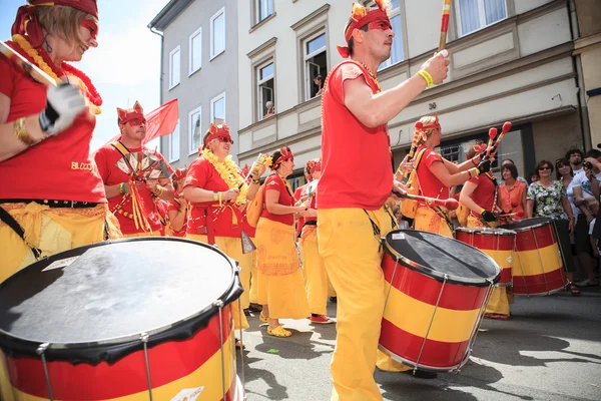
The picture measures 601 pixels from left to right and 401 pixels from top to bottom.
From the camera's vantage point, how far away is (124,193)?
3.55 meters

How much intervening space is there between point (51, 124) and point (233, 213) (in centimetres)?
266

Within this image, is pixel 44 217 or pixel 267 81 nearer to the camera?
pixel 44 217

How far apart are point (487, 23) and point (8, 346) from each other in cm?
976

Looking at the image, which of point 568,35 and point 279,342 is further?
point 568,35

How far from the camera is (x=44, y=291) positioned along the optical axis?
4.23 feet

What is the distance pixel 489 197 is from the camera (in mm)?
4984

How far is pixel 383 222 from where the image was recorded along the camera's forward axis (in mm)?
2283

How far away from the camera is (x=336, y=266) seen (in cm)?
211

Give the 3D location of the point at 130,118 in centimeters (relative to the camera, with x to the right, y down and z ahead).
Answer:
(-158, -76, 371)

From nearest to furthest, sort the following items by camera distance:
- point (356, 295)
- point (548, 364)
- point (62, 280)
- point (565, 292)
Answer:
point (62, 280) < point (356, 295) < point (548, 364) < point (565, 292)

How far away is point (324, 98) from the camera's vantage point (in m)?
2.28

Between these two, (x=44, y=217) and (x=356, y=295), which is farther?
(x=356, y=295)

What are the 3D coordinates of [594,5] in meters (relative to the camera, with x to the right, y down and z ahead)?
(5.12, -3.40, 6.94)

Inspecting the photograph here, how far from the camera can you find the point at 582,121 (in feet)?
23.4

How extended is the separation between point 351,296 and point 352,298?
1 centimetres

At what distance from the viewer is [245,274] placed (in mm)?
4336

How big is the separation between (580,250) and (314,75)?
902cm

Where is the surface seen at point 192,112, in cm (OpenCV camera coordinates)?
(-499, -406, 1844)

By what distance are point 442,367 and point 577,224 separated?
5697 mm

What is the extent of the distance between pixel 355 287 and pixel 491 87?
306 inches

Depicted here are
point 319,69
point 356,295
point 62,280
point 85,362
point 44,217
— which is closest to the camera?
point 85,362

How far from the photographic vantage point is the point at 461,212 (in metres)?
6.04
